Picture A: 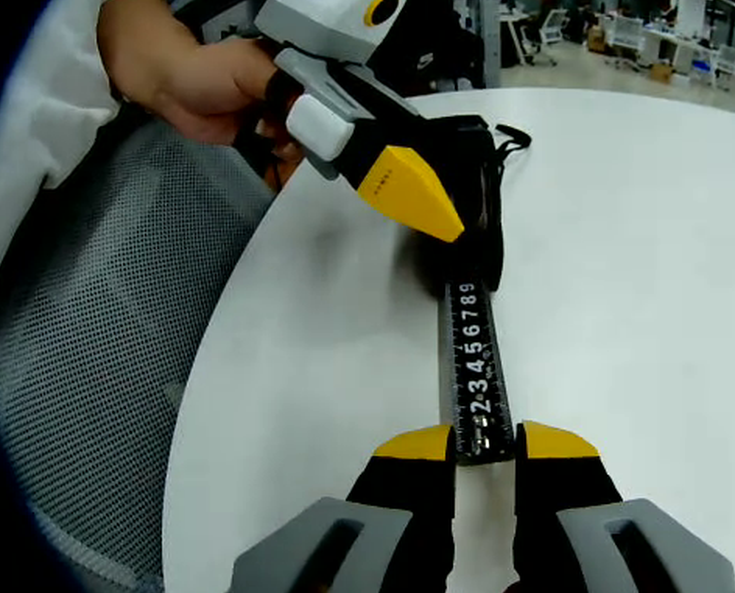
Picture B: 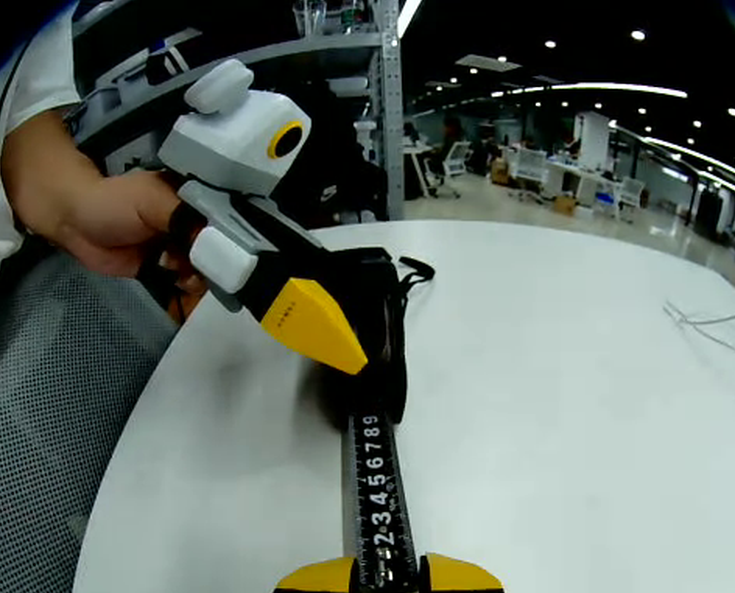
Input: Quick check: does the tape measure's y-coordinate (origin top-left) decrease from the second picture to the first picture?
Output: Yes
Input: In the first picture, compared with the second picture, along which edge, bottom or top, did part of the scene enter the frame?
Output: Bottom
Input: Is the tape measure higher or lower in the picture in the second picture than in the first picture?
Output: Lower
